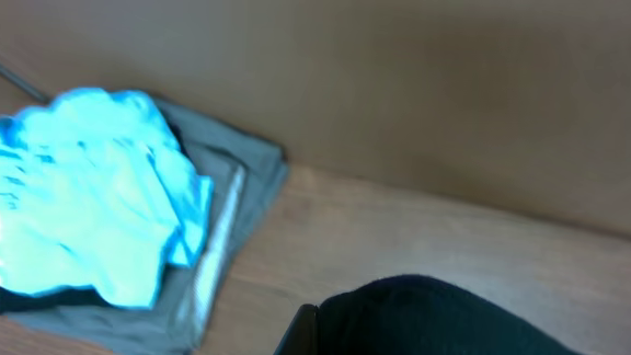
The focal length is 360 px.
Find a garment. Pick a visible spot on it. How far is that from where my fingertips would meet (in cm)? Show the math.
Where the fingertips would meet: pixel (320, 324), depth ≈ 9.5 cm
Garment: pixel (88, 184), depth ≈ 33.7 cm
Forward = object depth - fingertip depth = 33.7 - 9.5 = 24.2 cm
Right of the fingertips ≈ -22.5 cm
Down from the fingertips ≈ -4.7 cm
Straight-line distance = √(forward² + right² + down²) = √(24.2² + (-22.5)² + (-4.7)²) = 33.4 cm
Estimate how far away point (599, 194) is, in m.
0.339
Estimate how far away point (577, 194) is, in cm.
34.9
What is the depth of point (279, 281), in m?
0.419
